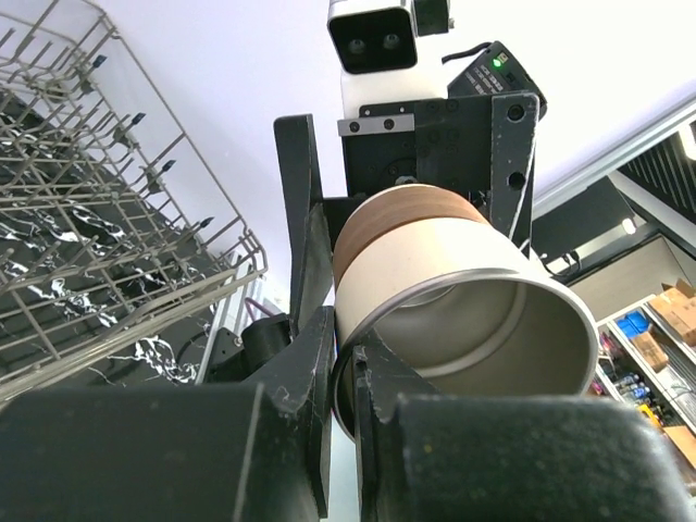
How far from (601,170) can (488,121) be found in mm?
684

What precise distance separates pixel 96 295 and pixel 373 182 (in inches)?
17.21

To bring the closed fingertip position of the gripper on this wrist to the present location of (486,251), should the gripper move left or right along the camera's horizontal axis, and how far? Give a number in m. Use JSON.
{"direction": "right", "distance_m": 0.039}

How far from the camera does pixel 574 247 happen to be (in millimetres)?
957

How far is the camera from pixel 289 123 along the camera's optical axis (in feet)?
0.76

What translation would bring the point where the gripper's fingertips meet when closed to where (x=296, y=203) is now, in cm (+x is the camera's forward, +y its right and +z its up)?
(8.1, -2.7, 5.2)

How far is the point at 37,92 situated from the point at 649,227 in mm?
5291

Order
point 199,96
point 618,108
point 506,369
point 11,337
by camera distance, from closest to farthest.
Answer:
point 506,369 → point 11,337 → point 199,96 → point 618,108

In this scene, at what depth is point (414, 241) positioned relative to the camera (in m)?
0.13

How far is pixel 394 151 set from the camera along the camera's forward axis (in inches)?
9.78

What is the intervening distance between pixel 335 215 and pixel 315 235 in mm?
28

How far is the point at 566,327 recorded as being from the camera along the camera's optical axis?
0.418ft

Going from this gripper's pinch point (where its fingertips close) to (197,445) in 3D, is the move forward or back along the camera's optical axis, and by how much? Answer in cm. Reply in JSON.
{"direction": "back", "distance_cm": 11.1}

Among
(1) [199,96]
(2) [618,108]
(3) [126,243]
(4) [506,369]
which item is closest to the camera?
(4) [506,369]

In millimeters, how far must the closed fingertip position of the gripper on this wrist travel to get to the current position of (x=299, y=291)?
67

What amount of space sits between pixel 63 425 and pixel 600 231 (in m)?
1.08

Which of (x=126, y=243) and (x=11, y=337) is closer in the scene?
(x=11, y=337)

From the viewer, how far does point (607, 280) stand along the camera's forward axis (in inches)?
172.08

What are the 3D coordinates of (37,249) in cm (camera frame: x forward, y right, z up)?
(49.7, -37.0, 1.8)

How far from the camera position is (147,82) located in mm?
644

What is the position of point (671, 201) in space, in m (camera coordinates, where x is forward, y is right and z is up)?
(3.914, 3.008, 0.591)

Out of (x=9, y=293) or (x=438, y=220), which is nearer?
(x=438, y=220)

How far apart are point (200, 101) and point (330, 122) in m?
0.21

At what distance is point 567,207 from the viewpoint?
0.94 m

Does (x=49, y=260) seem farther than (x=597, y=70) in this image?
No

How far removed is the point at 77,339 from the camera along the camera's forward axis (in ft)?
1.56

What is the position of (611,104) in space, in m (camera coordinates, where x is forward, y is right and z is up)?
(0.712, 0.445, 0.272)
